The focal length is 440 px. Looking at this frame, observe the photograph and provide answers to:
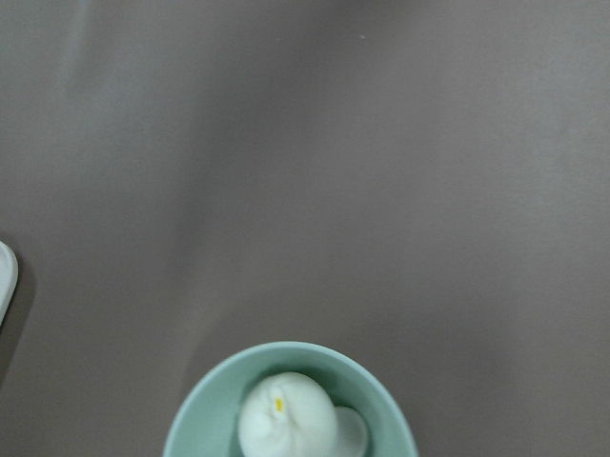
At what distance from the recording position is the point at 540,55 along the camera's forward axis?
1.082 ft

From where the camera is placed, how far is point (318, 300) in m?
0.30

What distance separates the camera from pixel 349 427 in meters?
0.26

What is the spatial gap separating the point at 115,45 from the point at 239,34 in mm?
121

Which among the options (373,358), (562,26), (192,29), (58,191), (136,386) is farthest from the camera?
(192,29)

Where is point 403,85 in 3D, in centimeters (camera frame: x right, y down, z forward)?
(7.6, -11.0, 34.3)

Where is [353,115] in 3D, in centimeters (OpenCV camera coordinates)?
(3.6, -8.7, 34.2)

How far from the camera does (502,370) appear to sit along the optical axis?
270 millimetres

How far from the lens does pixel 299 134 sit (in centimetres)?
34.6

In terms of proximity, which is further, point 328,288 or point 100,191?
point 100,191

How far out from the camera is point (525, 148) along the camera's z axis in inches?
12.21

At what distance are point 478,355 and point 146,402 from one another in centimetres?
22.3

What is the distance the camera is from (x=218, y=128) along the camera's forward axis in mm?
361

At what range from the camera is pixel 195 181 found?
0.35 metres

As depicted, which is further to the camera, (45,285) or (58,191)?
(58,191)

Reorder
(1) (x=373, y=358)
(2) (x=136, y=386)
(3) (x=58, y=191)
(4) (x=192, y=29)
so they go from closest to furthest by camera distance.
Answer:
1. (1) (x=373, y=358)
2. (2) (x=136, y=386)
3. (3) (x=58, y=191)
4. (4) (x=192, y=29)

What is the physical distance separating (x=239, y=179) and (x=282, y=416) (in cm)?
17.6

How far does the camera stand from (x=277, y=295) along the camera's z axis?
0.31 m

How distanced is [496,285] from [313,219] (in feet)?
0.43

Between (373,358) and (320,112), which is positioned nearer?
(373,358)

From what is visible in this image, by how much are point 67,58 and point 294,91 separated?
0.753 feet

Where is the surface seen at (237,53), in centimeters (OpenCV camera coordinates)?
(-5.9, -15.0, 38.1)

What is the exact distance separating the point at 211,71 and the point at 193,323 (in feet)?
0.70
